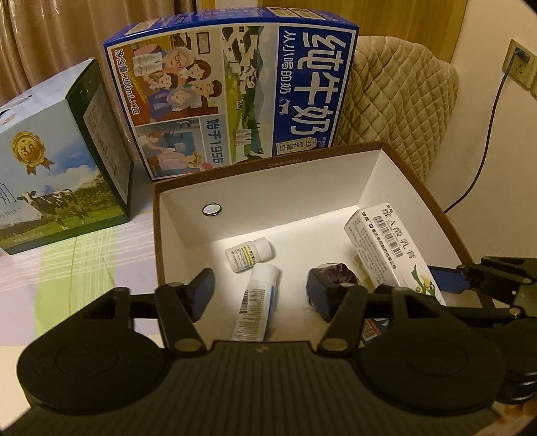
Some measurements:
How wide should I open the fingers to get around the small pill bottle in cm? 2.6 cm
what length is the small pill bottle
Answer in cm. 4.9 cm
If I'm looking through this camera, how far away is the small pill bottle in cm? 26.9 cm
How far is the small pill bottle at column 243, row 256 away from the box at column 217, row 88 in cm? 19.1 cm
